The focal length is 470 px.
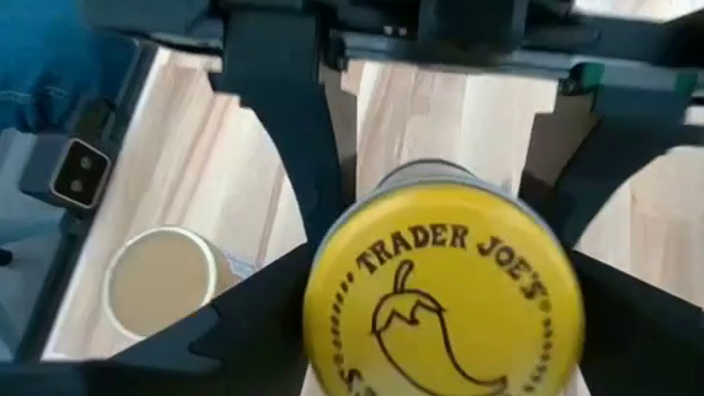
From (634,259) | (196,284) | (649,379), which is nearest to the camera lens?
(649,379)

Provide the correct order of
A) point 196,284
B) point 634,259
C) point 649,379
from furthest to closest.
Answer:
point 634,259 > point 196,284 > point 649,379

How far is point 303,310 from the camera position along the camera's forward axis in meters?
0.086

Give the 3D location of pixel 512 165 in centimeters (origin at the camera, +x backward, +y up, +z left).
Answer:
(-36.1, 2.6, -12.7)

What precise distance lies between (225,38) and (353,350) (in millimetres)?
80

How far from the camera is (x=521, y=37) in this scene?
10.3 cm

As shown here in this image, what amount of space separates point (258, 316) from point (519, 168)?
1.065 feet

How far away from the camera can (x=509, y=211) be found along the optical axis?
2.98 inches

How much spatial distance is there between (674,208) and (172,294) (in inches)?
13.70

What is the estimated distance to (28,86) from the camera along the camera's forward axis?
556 mm

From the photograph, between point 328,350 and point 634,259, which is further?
point 634,259

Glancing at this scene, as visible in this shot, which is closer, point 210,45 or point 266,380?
point 266,380

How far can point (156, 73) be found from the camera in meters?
0.426

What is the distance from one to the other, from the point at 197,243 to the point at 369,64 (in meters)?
0.226

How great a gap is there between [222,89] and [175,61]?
0.349 metres

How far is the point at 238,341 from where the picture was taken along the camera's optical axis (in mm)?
66

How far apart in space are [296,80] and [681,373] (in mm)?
94

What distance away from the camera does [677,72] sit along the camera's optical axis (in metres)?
0.112

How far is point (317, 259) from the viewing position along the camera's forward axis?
0.083 m

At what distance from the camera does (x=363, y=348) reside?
3.21 inches

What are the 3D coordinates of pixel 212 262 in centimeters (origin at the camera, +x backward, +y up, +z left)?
(-25.0, -3.3, 7.1)

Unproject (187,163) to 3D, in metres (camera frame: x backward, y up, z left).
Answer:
(-0.395, 0.028, 0.132)

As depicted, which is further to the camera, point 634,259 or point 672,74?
point 634,259
